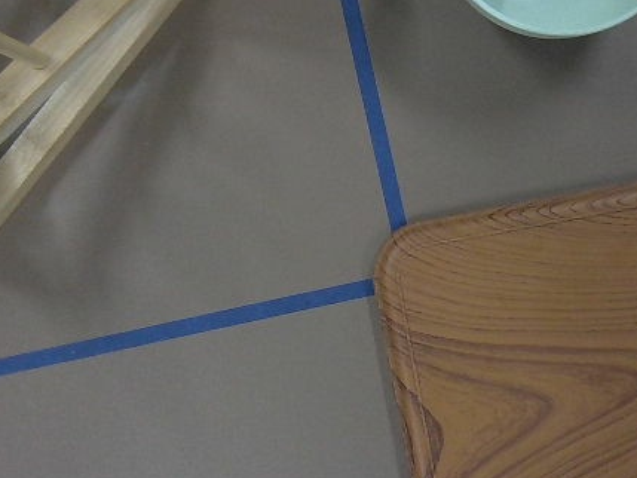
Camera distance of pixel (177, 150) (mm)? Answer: Maybe 422 mm.
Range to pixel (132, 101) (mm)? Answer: About 424 mm from the camera.
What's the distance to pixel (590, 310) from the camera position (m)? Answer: Pixel (590, 310) sits about 0.388 m away.
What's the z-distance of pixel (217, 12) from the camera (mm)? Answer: Its depth is about 419 mm.
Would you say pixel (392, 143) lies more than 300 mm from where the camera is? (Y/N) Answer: Y
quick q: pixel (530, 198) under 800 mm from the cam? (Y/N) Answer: Y
